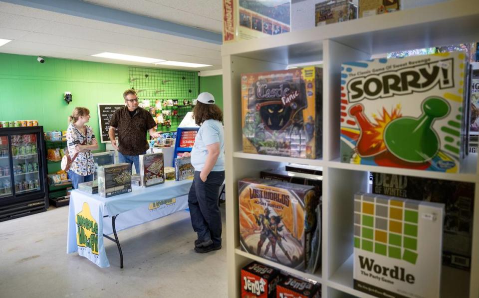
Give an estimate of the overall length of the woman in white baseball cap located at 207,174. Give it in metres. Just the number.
1.50
